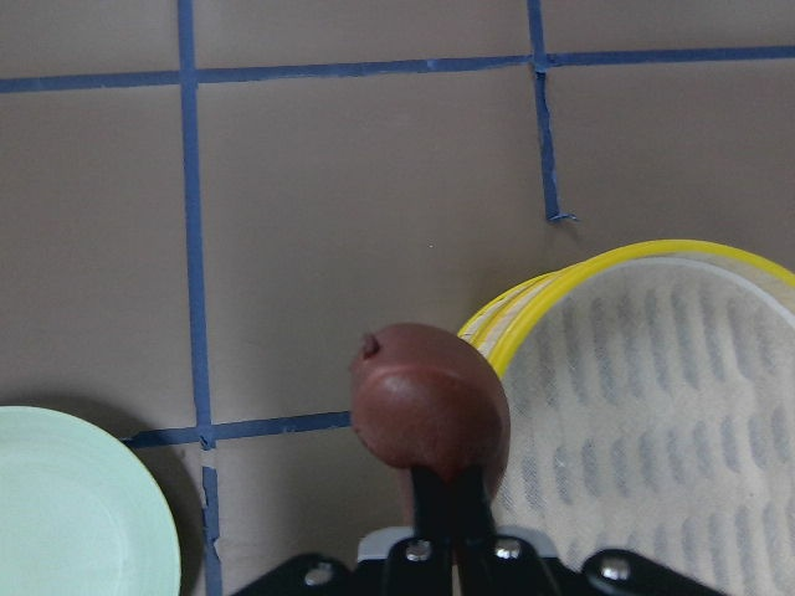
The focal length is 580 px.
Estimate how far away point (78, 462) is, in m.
0.355
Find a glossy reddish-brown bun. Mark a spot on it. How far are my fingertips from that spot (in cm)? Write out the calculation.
Where the fingertips would meet: pixel (445, 506), depth ≈ 16.0 cm
Glossy reddish-brown bun: pixel (429, 396), depth ≈ 15.1 cm
Ahead = object depth - fingertip depth = 15.1 - 16.0 = -0.9 cm
Right of the fingertips ≈ -0.5 cm
Down from the fingertips ≈ -3.2 cm
Straight-line distance = sqrt(ahead^2 + right^2 + down^2) = sqrt((-0.9)^2 + (-0.5)^2 + (-3.2)^2) = 3.4 cm
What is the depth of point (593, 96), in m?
0.417
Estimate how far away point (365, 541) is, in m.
0.126
